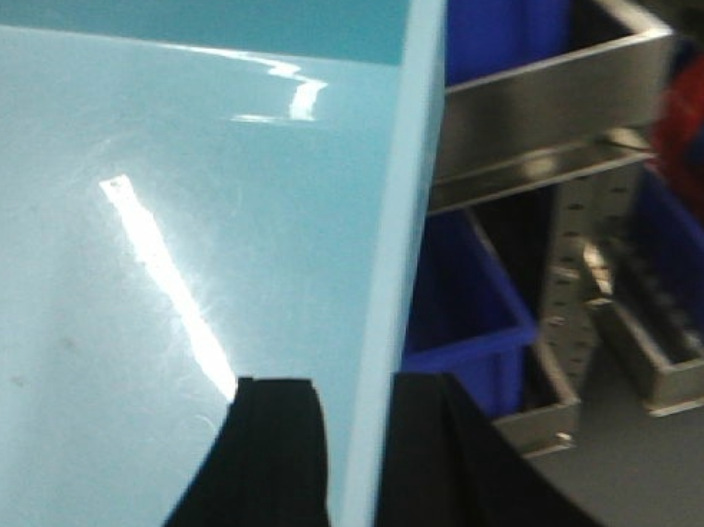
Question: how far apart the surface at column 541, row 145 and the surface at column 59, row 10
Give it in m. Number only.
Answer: 0.384

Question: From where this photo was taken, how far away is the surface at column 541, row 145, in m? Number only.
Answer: 0.528

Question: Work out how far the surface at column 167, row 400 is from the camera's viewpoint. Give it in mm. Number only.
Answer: 210

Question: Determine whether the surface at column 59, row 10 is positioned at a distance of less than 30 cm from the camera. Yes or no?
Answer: Yes.

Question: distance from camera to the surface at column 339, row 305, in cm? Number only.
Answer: 21.6

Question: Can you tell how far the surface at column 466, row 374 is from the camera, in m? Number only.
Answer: 0.894

